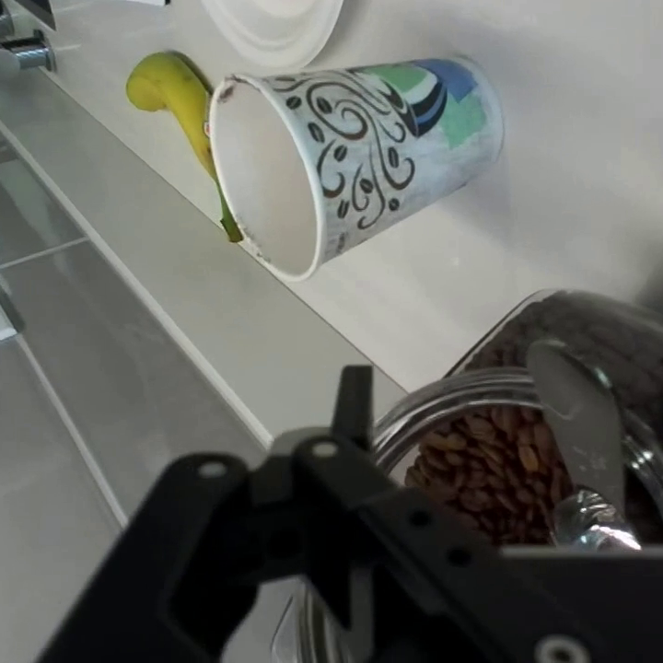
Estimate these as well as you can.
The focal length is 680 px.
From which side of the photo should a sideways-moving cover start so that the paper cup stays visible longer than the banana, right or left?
left
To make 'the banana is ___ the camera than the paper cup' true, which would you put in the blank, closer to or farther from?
farther from
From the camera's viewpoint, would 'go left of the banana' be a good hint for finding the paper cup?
no
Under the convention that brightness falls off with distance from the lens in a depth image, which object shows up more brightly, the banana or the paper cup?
the paper cup
